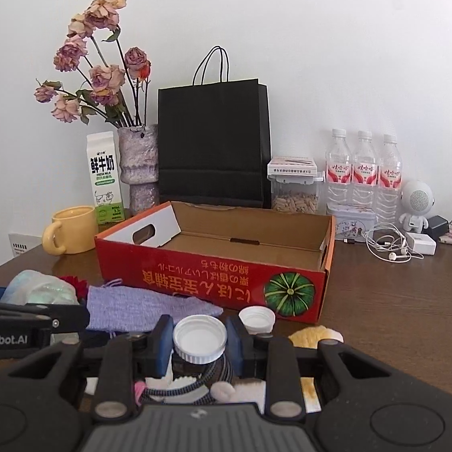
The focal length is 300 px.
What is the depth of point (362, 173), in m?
0.575
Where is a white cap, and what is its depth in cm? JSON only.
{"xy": [199, 337], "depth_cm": 12.6}
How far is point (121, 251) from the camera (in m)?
0.409
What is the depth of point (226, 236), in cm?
58.8
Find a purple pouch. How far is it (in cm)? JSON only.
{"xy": [143, 309], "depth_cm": 32.2}
